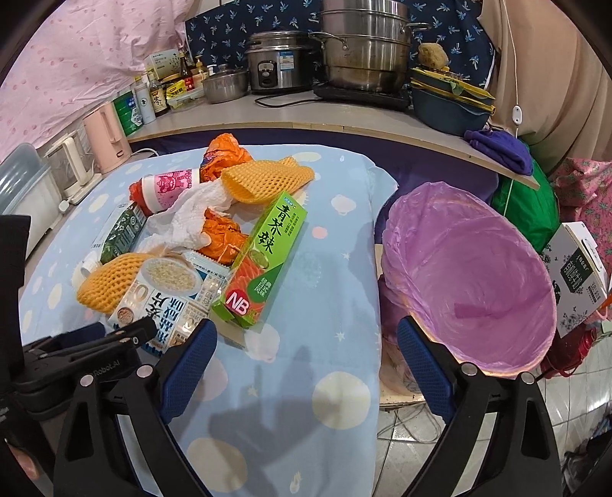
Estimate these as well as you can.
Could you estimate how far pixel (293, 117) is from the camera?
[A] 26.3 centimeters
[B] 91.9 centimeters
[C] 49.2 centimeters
C
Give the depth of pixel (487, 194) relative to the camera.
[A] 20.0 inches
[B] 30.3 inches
A
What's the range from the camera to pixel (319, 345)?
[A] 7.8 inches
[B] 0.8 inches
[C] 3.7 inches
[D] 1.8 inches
A
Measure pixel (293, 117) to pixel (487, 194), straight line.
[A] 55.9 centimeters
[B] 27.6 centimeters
A
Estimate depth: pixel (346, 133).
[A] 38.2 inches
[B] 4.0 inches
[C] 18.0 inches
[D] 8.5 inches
C
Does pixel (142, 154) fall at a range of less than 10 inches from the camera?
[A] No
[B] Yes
A
